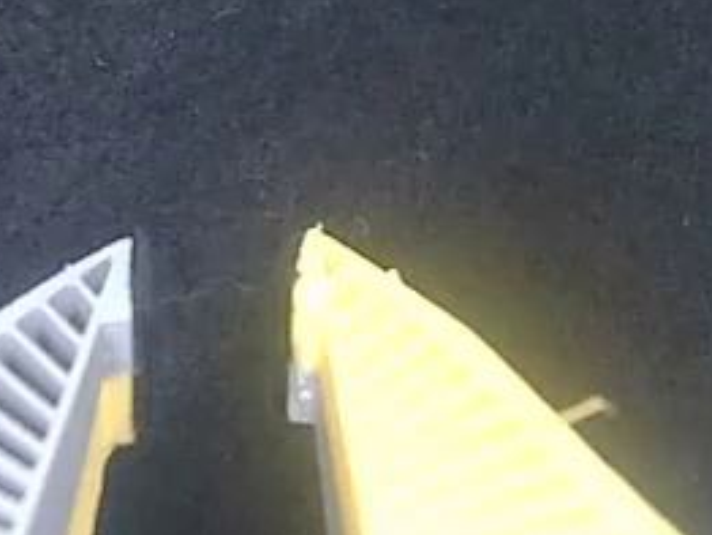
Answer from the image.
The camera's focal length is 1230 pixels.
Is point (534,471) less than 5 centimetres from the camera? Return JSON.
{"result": false}
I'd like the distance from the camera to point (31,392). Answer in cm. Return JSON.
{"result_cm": 11.4}
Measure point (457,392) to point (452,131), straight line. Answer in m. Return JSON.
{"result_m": 0.088}
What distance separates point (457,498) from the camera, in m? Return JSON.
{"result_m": 0.097}
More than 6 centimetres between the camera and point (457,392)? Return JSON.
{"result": true}
